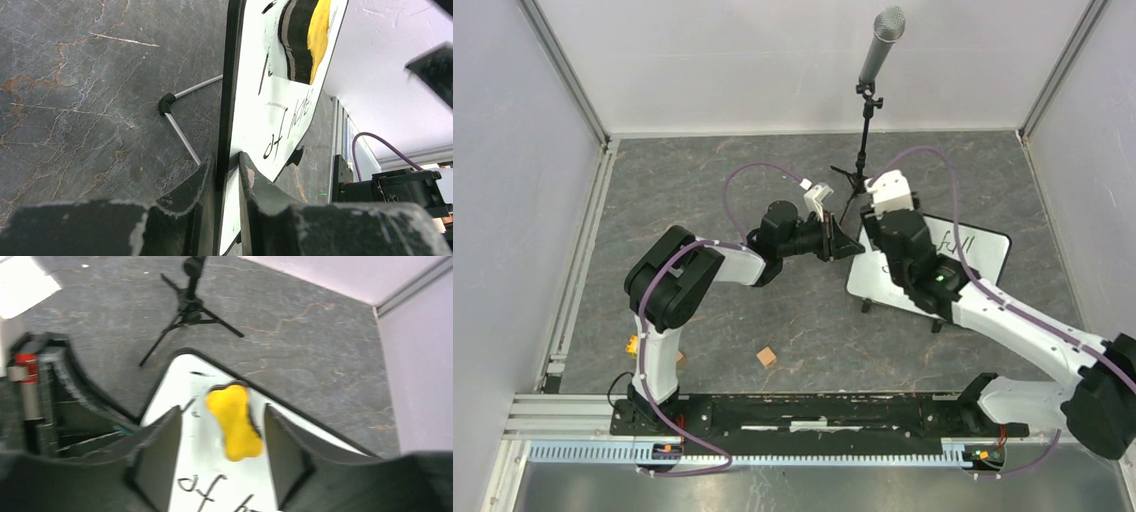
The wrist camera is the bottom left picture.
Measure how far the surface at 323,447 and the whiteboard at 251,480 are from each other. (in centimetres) 17.6 centimetres
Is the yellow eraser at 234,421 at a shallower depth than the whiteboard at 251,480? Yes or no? yes
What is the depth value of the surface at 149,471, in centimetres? 8.4 centimetres
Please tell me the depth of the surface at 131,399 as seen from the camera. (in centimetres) 33.3 centimetres
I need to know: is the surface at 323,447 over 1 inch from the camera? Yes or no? yes
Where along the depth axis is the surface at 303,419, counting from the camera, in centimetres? 22.6 centimetres
